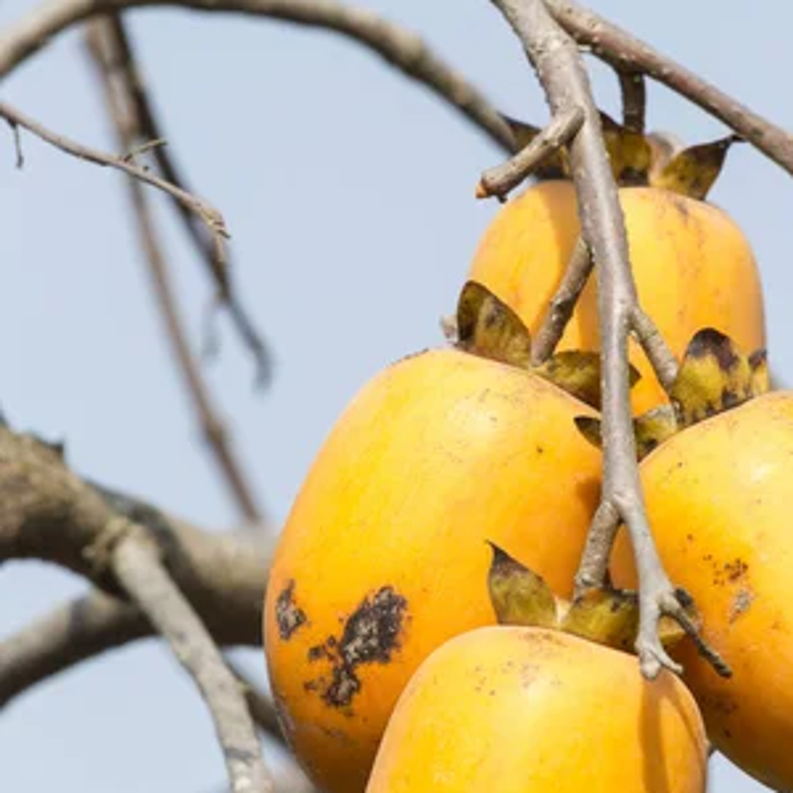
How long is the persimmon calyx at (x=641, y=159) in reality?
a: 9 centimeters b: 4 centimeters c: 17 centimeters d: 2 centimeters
b

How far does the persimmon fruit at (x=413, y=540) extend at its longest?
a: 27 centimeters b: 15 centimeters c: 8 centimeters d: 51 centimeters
c

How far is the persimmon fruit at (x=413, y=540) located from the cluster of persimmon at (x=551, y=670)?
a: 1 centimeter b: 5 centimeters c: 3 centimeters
b

